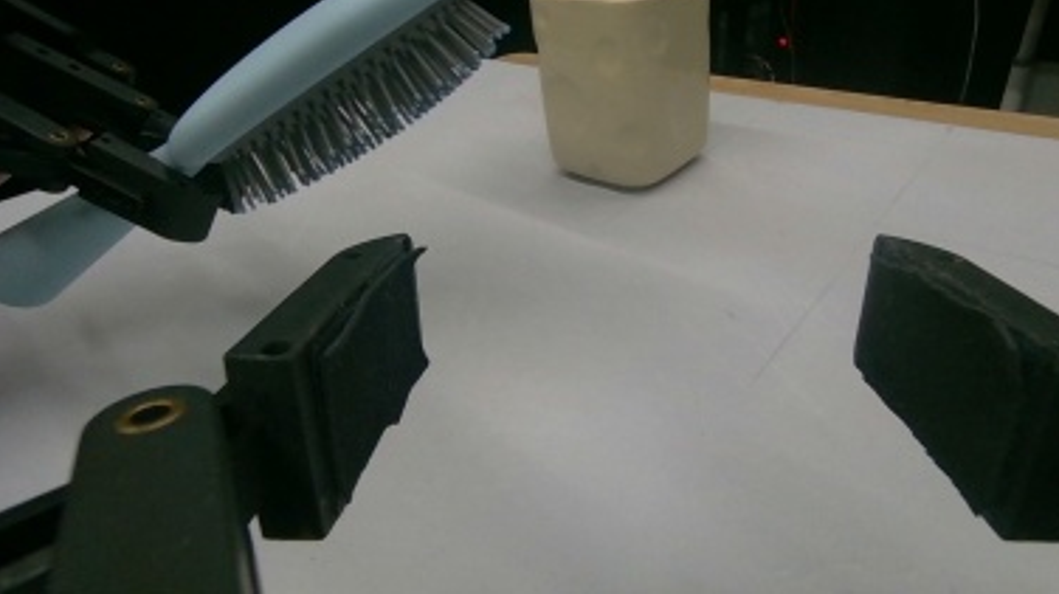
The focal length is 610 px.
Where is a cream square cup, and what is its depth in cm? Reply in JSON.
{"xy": [618, 18], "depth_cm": 30.1}
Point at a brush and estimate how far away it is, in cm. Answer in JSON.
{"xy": [347, 74], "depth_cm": 19.7}
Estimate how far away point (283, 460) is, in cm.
6.7
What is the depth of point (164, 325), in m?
0.286
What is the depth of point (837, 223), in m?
0.306
